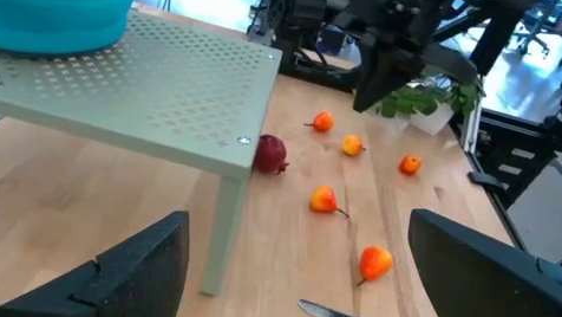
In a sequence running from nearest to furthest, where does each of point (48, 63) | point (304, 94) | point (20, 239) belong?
1. point (48, 63)
2. point (20, 239)
3. point (304, 94)

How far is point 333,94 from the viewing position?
74.4 centimetres

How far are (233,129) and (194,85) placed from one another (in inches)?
2.62

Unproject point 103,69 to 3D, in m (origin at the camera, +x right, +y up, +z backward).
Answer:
(-0.143, 0.072, -0.298)

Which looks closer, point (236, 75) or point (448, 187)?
point (236, 75)

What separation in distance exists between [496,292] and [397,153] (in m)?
0.573

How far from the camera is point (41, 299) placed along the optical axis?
58 millimetres

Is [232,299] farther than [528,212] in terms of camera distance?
No

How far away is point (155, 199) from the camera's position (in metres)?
0.409

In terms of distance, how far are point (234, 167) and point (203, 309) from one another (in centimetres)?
14.9

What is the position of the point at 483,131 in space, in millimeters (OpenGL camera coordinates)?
(414, 55, -799)

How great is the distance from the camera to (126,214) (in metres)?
0.383

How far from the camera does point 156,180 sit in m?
0.433

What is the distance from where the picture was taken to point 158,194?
1.369ft

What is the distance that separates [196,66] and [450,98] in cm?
48.8

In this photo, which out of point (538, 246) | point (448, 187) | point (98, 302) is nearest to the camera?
point (98, 302)

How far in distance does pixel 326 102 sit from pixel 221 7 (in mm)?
2993

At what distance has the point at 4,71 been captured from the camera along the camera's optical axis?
0.857 ft

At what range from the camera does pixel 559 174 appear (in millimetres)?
2719

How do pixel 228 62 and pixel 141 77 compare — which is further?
pixel 228 62

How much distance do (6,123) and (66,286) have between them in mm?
483

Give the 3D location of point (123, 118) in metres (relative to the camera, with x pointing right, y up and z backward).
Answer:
(-0.107, 0.027, -0.254)

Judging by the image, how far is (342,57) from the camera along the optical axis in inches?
35.40
